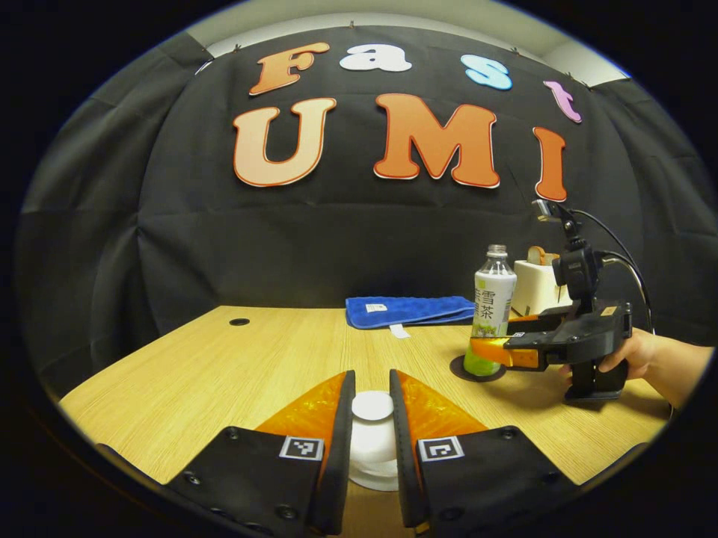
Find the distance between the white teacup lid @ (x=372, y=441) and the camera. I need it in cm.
8.0

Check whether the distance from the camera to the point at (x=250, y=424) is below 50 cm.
yes

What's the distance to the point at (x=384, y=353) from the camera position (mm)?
413

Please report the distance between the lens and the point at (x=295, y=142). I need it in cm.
55.8

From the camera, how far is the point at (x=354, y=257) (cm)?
63.4

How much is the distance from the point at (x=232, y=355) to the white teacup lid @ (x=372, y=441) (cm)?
38.6

